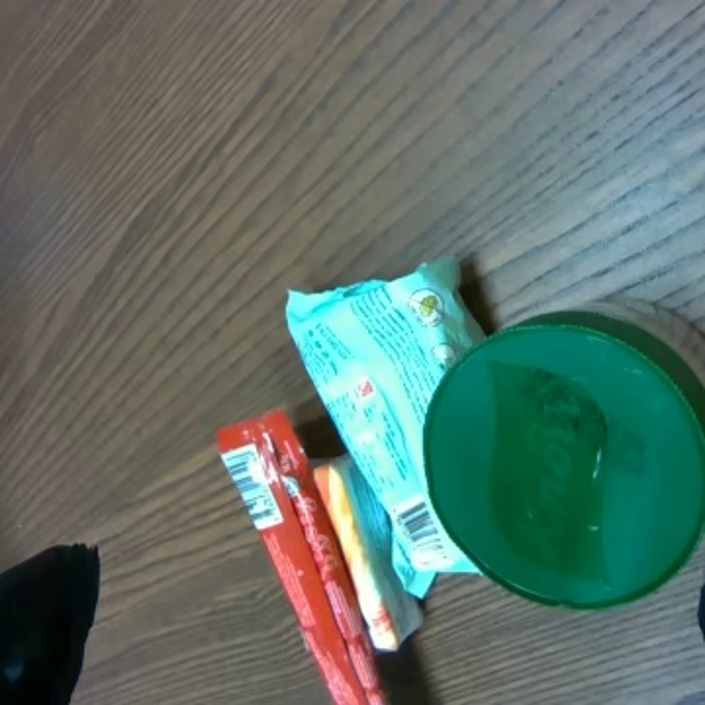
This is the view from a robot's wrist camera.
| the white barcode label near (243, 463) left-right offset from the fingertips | 0.062m left |
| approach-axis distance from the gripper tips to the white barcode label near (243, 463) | 0.135m |
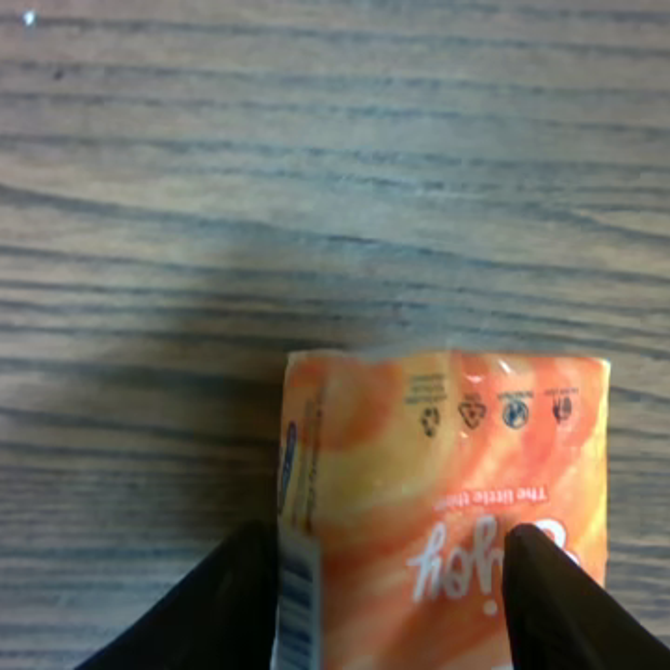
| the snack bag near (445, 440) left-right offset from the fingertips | 0.007m right |
